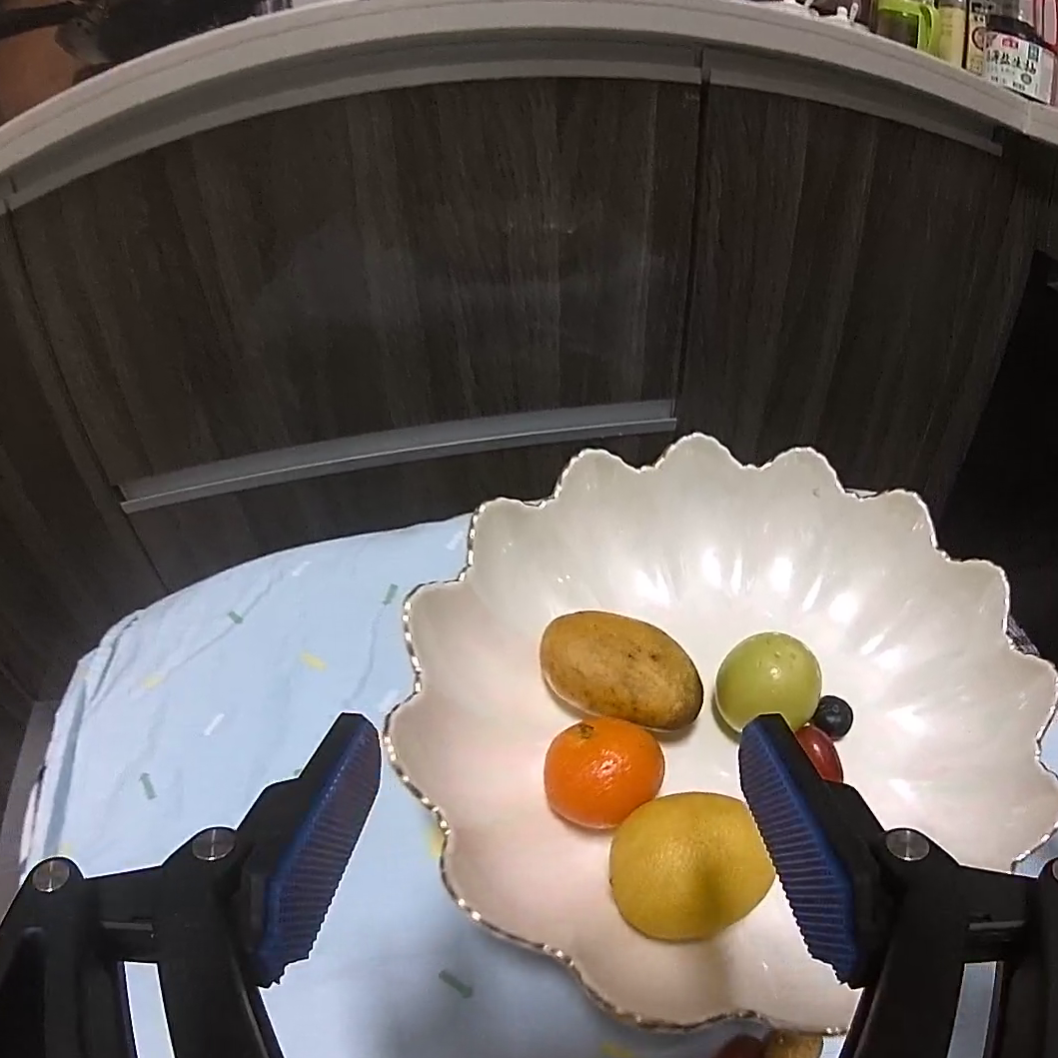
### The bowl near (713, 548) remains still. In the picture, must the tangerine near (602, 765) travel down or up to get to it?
up

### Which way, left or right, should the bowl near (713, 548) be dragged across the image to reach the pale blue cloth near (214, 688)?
left

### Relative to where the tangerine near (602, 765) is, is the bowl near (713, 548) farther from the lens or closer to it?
farther

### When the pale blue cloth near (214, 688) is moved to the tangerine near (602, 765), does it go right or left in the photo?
right

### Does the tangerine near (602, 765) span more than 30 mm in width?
yes

